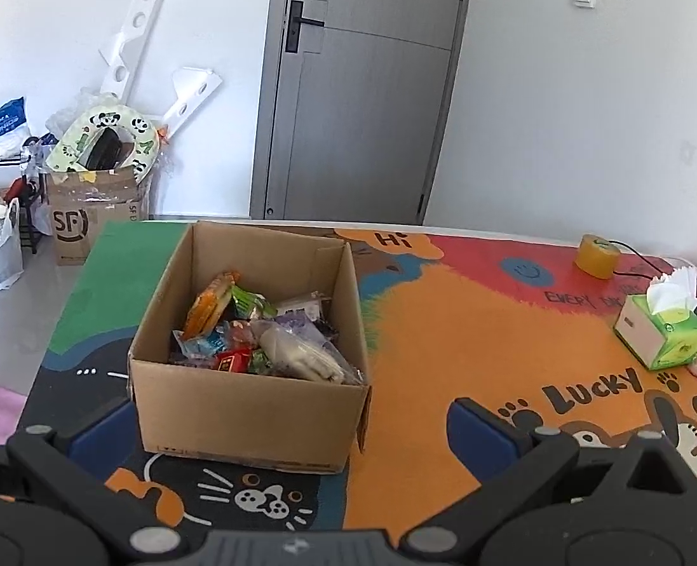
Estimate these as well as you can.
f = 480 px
Question: What distance separates the open cardboard box at (x=249, y=411) from the camera?
Answer: It's 29 cm away.

Question: Is the colourful cartoon mat at (x=459, y=348) nearer the camera than the spot at pixel (x=236, y=185) is?
Answer: yes

Question: I'd like the distance from the camera to the spot at pixel (x=546, y=32).
Answer: The camera is 139 cm from the spot at pixel (x=546, y=32).

Question: how much farther is the spot at pixel (x=291, y=133) compared to the spot at pixel (x=24, y=373)
Answer: I'd say 80 cm.

Question: Does the spot at pixel (x=542, y=135) lie farther from the camera than the spot at pixel (x=250, y=88)?
Answer: no

Question: Quick one: depth of the spot at pixel (x=230, y=288)?
Answer: Around 43 cm.

Question: How far would I have to move to get from the open cardboard box at (x=249, y=411) to the colourful cartoon mat at (x=459, y=348) in a straight line?
Answer: 29 cm

